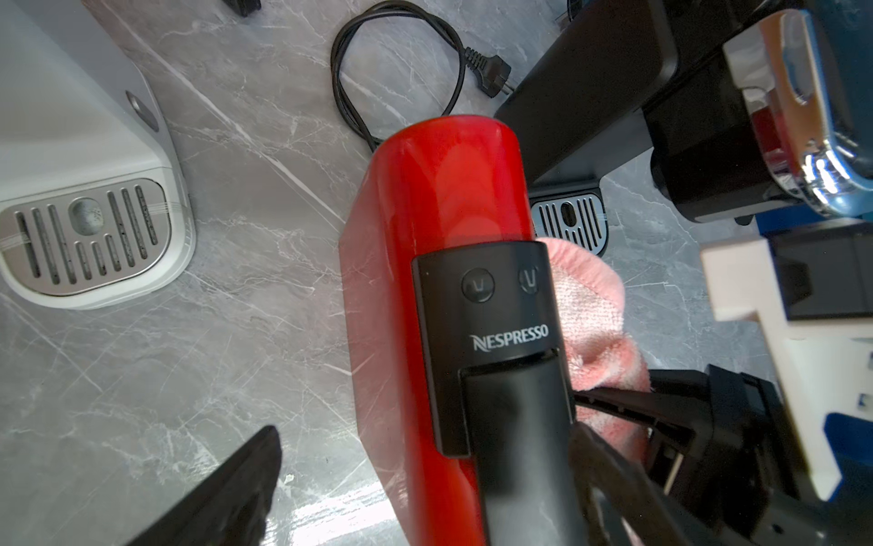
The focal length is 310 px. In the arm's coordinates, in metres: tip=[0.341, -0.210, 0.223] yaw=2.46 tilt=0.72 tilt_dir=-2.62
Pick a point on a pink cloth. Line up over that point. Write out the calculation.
Pink cloth: at (596, 321)
Spot straight below the gripper: (404, 415)
Offset right in the picture ≈ 0.108 m
Offset up in the picture ≈ 0.036 m
Picture right, in the arm's axes = (cos(yaw), sin(yaw)) = (cos(2.46), sin(2.46)) = (-0.777, 0.630)
Picture up, in the arm's axes = (-sin(yaw), cos(yaw)) = (-0.630, -0.777)
Move = offset right × picture right + offset up × picture up = 0.108 × (-0.777, 0.630) + 0.036 × (-0.630, -0.777) = (-0.107, 0.040) m
New position = tip + move = (0.341, -0.210) + (-0.107, 0.040) = (0.234, -0.170) m
Length of the move = √((-0.107)² + 0.040²) = 0.114 m
Already lined up (within 0.02 m)? 0.114 ≥ 0.02, so no
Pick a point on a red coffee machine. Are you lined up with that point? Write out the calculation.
Red coffee machine: at (439, 188)
Spot straight below the gripper: (404, 415)
Offset right in the picture ≈ 0.009 m
Offset up in the picture ≈ 0.084 m
Picture right, in the arm's axes = (cos(yaw), sin(yaw)) = (cos(2.46), sin(2.46)) = (-0.777, 0.630)
Picture up, in the arm's axes = (-sin(yaw), cos(yaw)) = (-0.630, -0.777)
Move = offset right × picture right + offset up × picture up = 0.009 × (-0.777, 0.630) + 0.084 × (-0.630, -0.777) = (-0.060, -0.060) m
New position = tip + move = (0.341, -0.210) + (-0.060, -0.060) = (0.281, -0.270) m
Length of the move = √((-0.060)² + (-0.060)²) = 0.085 m
Lined up (within 0.02 m)? 0.085 ≥ 0.02, so no
